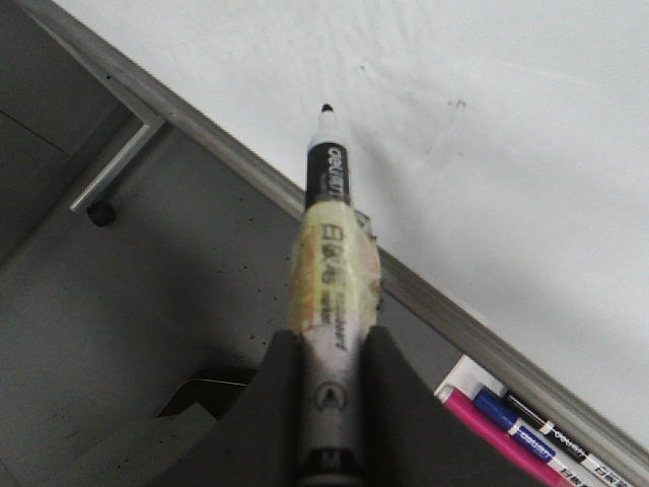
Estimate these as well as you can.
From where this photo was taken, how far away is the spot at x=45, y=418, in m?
1.190 meters

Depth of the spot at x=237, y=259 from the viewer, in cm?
120.2 centimeters

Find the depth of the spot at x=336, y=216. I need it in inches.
5.3 inches

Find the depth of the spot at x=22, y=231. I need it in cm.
128.5 centimeters

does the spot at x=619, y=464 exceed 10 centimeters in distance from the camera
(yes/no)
Yes

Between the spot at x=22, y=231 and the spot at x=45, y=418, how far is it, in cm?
46.7 centimeters

